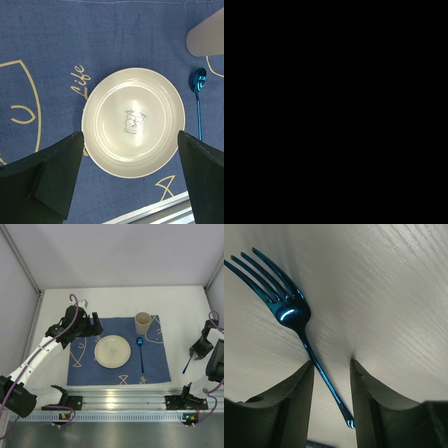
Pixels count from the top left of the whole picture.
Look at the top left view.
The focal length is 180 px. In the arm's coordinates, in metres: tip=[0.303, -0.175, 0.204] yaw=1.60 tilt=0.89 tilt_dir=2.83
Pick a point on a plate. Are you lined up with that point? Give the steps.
Plate: pixel (133, 122)
Where the gripper would land, going straight down: (93, 119)
Gap right in the picture ≈ 0.078 m
Gap up in the picture ≈ -0.010 m
Picture right, in the arm's axes = (cos(yaw), sin(yaw)) = (cos(1.60), sin(1.60)) = (-0.029, 1.000)
Picture up, in the arm's axes = (-sin(yaw), cos(yaw)) = (-1.000, -0.029)
Move = gap right * picture right + gap up * picture up = 0.078 * (-0.029, 1.000) + (-0.010) * (-1.000, -0.029) = (0.008, 0.078) m
New position = tip + move = (0.303, -0.175) + (0.008, 0.078) = (0.311, -0.097) m
Length of the move = sqrt(0.008^2 + 0.078^2) = 0.078 m
Lined up (within 0.02 m)? 0.078 >= 0.02, so no
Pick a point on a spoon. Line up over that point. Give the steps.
Spoon: pixel (198, 103)
Where the gripper would land, going straight down: (93, 119)
Gap right in the picture ≈ 0.231 m
Gap up in the picture ≈ 0.026 m
Picture right, in the arm's axes = (cos(yaw), sin(yaw)) = (cos(1.60), sin(1.60)) = (-0.029, 1.000)
Picture up, in the arm's axes = (-sin(yaw), cos(yaw)) = (-1.000, -0.029)
Move = gap right * picture right + gap up * picture up = 0.231 * (-0.029, 1.000) + 0.026 * (-1.000, -0.029) = (-0.033, 0.230) m
New position = tip + move = (0.303, -0.175) + (-0.033, 0.230) = (0.270, 0.055) m
Length of the move = sqrt((-0.033)^2 + 0.230^2) = 0.232 m
Lined up before the move (within 0.02 m)? 0.232 >= 0.02, so no
